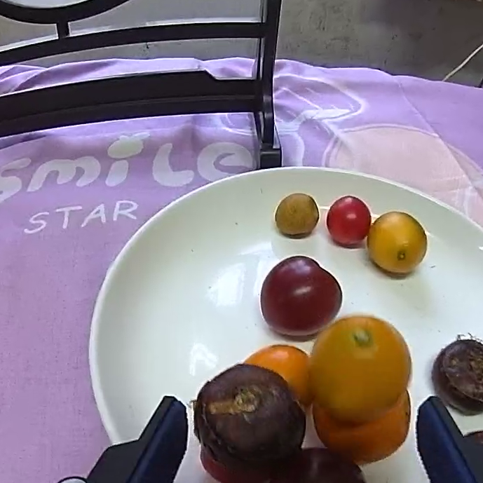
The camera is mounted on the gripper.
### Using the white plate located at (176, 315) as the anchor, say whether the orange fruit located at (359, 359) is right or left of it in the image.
right

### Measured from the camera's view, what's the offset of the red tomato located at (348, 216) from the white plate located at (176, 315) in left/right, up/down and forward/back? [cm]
9.8 to the right, 6.1 up, 4.1 forward

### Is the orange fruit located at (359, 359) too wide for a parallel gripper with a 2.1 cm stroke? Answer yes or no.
Yes

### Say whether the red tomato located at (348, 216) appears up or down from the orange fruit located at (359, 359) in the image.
up

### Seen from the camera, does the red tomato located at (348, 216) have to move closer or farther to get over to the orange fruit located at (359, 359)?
closer

